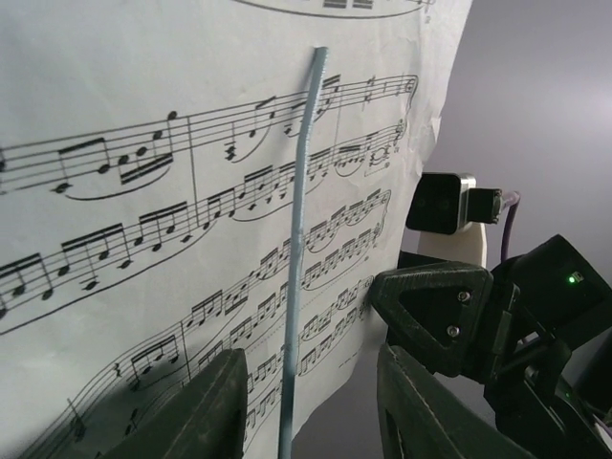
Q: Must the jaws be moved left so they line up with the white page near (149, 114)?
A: yes
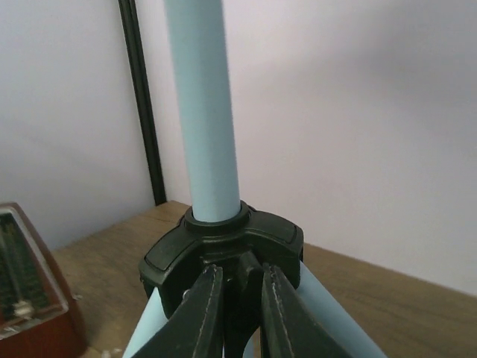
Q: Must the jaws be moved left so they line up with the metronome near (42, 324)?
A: yes
